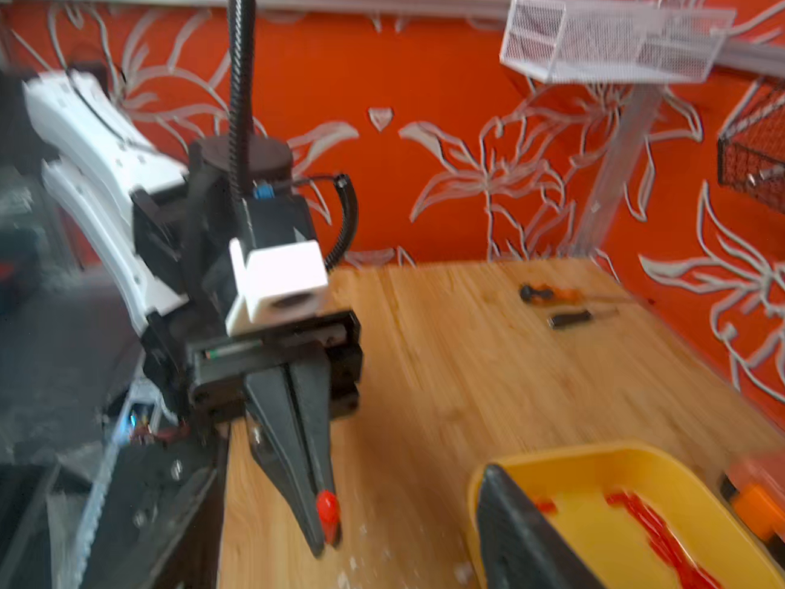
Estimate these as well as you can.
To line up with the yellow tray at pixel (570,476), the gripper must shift right.
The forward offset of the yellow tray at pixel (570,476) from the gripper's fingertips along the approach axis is 0.229 m.
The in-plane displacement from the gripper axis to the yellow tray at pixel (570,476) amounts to 0.232 m right and 0.300 m down.
